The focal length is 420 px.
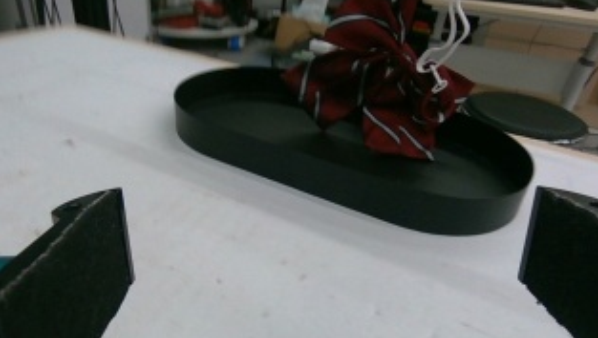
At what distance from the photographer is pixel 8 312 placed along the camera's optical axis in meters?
0.05

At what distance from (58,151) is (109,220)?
10.59 inches

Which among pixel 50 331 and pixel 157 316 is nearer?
pixel 50 331

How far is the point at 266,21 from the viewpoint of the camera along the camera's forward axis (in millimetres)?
3211

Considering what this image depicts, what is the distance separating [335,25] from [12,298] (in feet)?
1.04

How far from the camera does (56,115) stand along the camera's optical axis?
35.8 cm

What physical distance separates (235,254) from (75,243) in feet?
0.55

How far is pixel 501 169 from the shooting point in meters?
0.35

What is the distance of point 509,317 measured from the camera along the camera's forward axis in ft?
0.70

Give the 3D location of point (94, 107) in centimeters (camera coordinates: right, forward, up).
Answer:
(-18.9, 37.8, 5.7)

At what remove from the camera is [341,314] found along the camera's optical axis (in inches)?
8.04

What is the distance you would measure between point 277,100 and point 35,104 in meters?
0.23

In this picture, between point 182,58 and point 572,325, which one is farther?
point 182,58

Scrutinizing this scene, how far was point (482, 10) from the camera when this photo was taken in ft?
4.38

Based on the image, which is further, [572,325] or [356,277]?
[356,277]

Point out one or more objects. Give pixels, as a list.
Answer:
- white cord (451, 27)

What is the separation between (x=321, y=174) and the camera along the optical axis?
0.923 feet

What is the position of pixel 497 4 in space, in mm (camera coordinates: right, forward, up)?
(619, 1345, 512)
